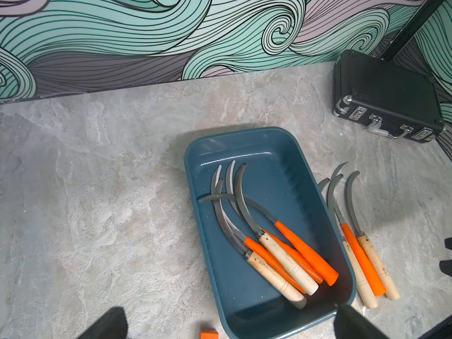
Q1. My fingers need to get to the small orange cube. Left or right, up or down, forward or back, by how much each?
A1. left: 33 mm, down: 257 mm, forward: 141 mm

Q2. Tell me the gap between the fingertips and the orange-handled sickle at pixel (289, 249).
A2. 349 mm

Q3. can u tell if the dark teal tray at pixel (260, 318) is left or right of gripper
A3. right

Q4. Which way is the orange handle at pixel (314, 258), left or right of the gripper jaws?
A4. right

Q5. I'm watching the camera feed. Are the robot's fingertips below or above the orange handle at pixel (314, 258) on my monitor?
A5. below

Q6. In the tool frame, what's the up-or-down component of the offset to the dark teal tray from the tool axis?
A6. down: 273 mm

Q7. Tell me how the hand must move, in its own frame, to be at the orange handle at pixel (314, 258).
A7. right: 162 mm, down: 206 mm, forward: 247 mm

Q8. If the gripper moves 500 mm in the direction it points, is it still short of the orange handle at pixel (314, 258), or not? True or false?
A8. false

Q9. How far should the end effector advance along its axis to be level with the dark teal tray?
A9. 180 mm

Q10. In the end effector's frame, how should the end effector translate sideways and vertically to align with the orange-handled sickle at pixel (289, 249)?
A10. right: 116 mm, down: 199 mm

